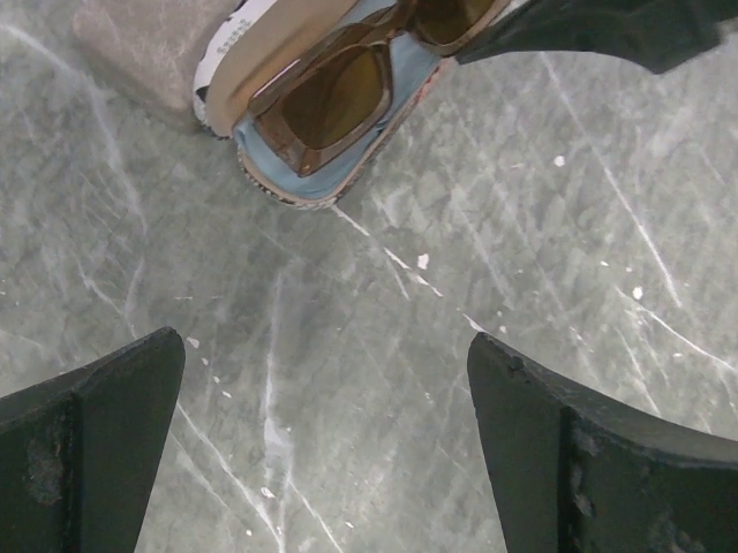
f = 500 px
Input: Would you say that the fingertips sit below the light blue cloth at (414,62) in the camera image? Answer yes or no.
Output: Yes.
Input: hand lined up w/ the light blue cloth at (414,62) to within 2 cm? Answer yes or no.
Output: No
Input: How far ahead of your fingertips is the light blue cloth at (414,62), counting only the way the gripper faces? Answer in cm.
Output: Roughly 14.7 cm.
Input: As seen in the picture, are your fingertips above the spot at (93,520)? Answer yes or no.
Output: Yes.
